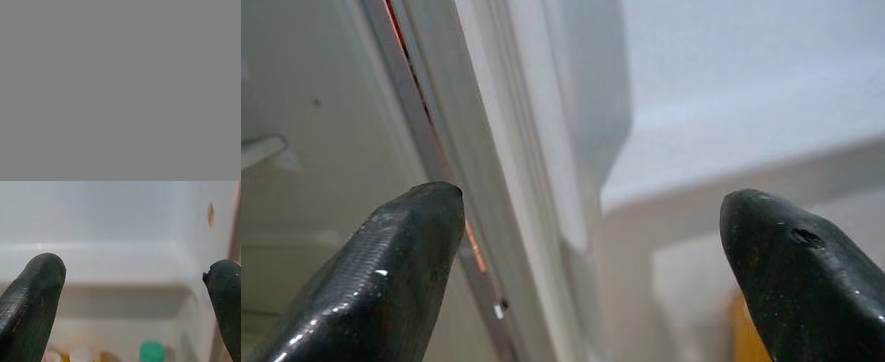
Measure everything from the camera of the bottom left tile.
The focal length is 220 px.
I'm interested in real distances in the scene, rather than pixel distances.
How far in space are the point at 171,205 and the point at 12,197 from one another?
16.1 centimetres

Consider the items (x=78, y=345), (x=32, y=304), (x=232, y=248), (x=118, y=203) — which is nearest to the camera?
(x=32, y=304)

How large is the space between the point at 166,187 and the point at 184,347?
0.169 meters

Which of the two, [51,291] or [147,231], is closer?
[51,291]

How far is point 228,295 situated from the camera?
84mm

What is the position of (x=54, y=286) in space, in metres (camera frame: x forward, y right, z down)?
(0.088, -0.027, 0.006)

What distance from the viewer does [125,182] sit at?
0.202m

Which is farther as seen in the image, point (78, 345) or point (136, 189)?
point (78, 345)

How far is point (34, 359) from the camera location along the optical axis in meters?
0.070

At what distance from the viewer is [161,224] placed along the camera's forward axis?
218mm

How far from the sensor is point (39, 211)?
222 mm

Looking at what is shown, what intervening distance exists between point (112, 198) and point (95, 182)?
22 mm

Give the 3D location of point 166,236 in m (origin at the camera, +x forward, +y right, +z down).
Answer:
(0.222, 0.046, -0.035)

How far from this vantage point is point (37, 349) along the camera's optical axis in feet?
0.235

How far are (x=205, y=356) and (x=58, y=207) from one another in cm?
20.1

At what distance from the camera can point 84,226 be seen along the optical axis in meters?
0.225

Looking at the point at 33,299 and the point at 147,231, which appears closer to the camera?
the point at 33,299

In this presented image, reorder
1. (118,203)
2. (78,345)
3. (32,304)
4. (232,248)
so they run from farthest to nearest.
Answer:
(78,345)
(118,203)
(232,248)
(32,304)

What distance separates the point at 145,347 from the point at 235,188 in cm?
19.6

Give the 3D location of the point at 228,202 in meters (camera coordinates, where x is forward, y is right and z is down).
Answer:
(0.141, 0.070, -0.045)

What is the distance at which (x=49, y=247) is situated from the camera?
23.7 centimetres

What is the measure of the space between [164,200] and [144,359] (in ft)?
0.591

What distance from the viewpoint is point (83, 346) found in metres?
0.297
